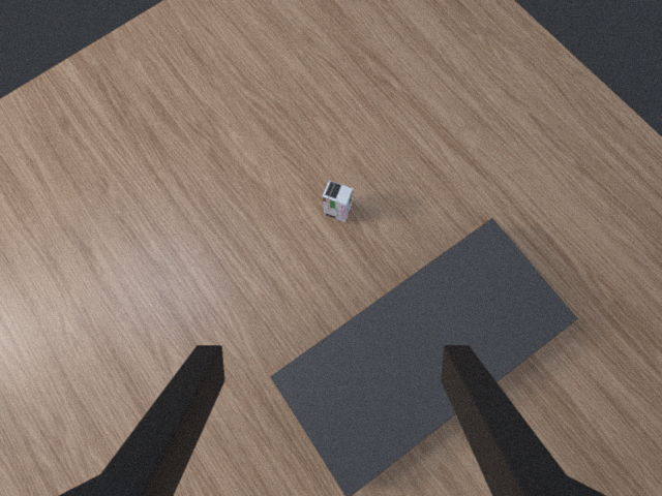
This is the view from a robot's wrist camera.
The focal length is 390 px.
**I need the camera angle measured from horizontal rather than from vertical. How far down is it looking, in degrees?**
77 degrees

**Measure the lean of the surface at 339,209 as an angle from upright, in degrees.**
0 degrees

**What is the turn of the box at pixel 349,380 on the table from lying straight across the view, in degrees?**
35 degrees

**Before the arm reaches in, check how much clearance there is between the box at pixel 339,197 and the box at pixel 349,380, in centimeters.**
8.6 cm

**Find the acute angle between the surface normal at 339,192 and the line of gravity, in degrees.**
0 degrees

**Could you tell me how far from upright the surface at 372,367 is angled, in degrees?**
90 degrees

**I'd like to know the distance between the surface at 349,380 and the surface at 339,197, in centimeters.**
16.2 cm

